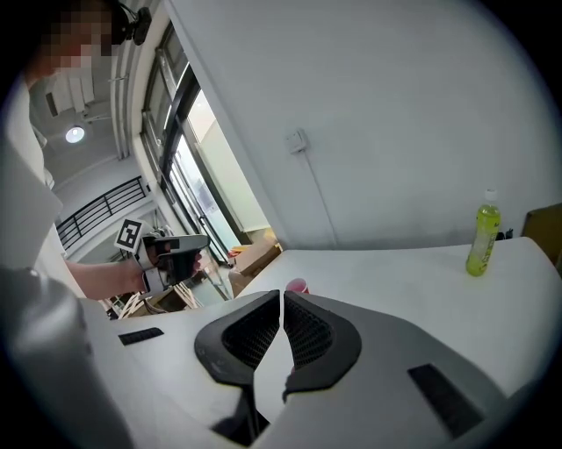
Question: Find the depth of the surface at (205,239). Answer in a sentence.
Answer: From where the picture was taken, the surface at (205,239) is about 0.25 metres away.

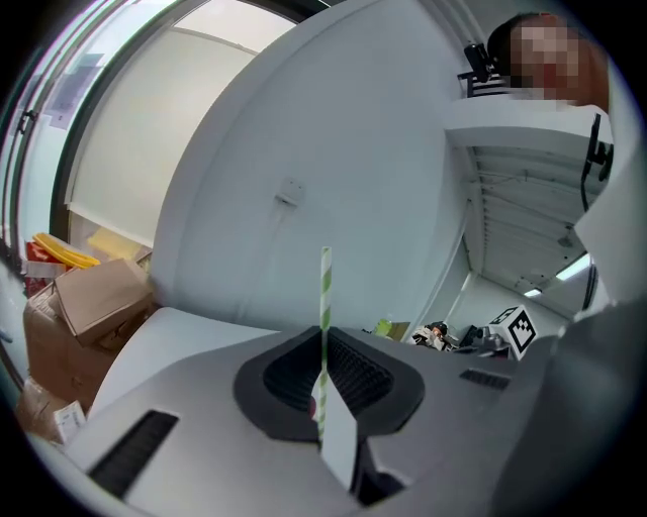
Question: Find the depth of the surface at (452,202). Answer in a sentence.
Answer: From where the picture was taken, the surface at (452,202) is about 1.20 metres away.

